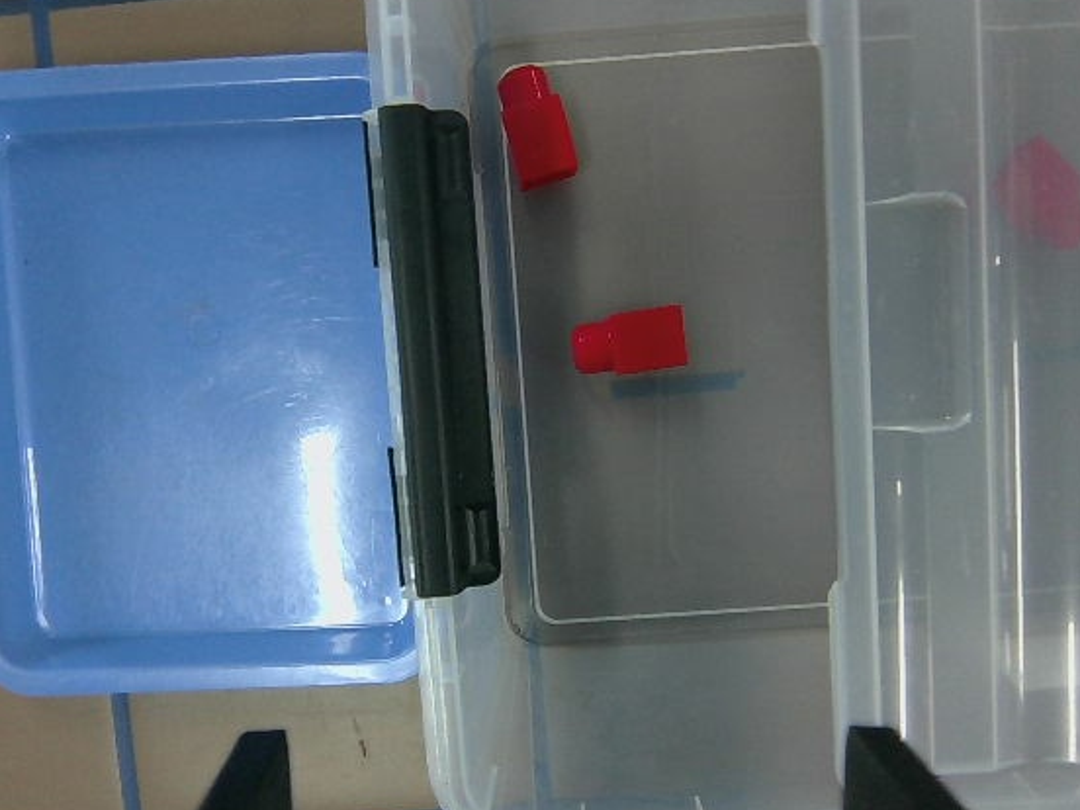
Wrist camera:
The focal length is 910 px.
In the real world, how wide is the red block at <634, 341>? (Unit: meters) 0.031 m
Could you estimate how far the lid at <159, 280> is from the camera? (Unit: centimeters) 50.6 cm
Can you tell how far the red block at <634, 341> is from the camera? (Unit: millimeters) 464 mm
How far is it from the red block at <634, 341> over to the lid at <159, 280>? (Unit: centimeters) 26.6 cm
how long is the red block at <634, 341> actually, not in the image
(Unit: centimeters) 5.6 cm
